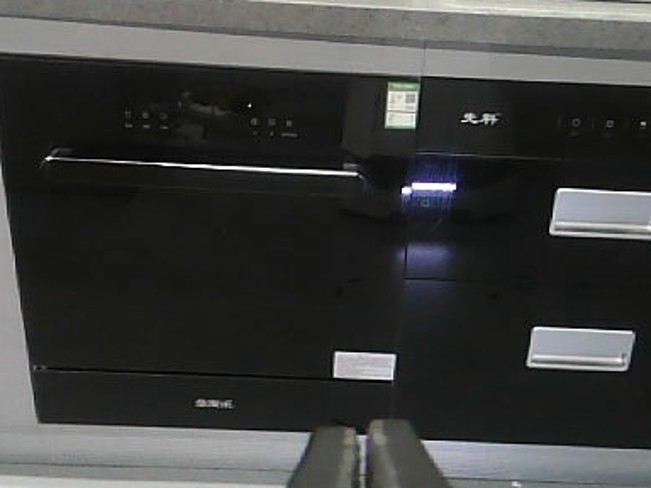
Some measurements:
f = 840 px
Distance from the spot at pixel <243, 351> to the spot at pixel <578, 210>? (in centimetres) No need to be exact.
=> ~56 centimetres
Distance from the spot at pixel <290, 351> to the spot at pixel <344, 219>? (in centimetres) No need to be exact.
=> ~25 centimetres
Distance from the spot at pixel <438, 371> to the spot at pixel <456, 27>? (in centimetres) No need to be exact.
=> ~55 centimetres
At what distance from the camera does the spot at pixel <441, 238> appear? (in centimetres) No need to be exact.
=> ~123 centimetres
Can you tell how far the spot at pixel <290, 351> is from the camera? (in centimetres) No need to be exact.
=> ~133 centimetres
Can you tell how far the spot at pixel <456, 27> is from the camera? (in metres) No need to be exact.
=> ~1.10 metres
